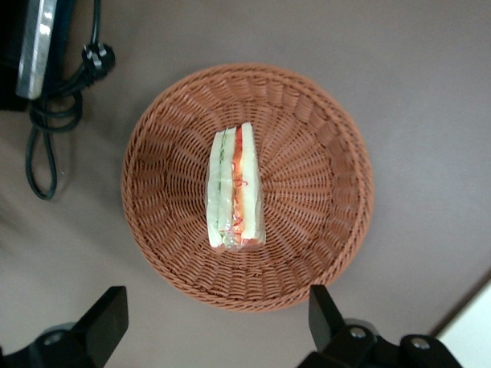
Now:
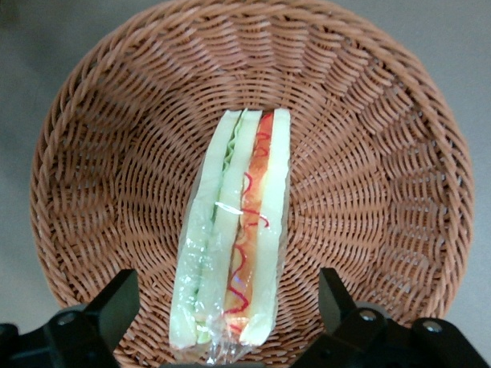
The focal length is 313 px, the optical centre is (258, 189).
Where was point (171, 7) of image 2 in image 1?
[173, 88]
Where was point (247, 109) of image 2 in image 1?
[228, 128]
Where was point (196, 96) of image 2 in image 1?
[198, 129]
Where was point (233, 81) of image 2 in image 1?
[216, 115]
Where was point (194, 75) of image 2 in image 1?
[194, 118]
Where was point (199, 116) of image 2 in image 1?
[203, 139]
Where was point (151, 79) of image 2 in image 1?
[171, 127]
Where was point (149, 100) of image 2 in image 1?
[173, 138]
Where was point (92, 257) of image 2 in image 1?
[163, 237]
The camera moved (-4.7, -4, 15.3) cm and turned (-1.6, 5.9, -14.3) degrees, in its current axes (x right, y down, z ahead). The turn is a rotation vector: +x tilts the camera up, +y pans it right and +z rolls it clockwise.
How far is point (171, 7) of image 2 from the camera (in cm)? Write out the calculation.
In image 1: (173, 88)
Lens distortion: small
Without the rotation = (173, 88) rotated by (1.6, -5.9, 14.3) degrees = (167, 52)
Disparity in y = 52 - 7 = 45 px
Pixels from centre = 52 - 189 = -137 px
Depth = (focal length · move down - pixels from centre · move ahead) / disparity = (313 · (-4) - (-137) · 15.3) / 45 = (-1252 - (-2096.1)) / 45 = 844.1 / 45 = 18.8 cm
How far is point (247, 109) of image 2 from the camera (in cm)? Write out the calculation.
In image 1: (228, 128)
Lens distortion: small
Without the rotation = (228, 128) rotated by (1.6, -5.9, 14.3) degrees = (213, 108)
Disparity in x = 213 - 247 = -34 px
Pixels from centre = 213 - 258 = -45 px
Depth = (focal length · move right - pixels from centre · move ahead) / disparity = (313 · (-4.7) - (-45) · 15.3) / (-34) = (-1471.1 - (-688.5)) / (-34) = -782.6 / (-34) = 23.0 cm
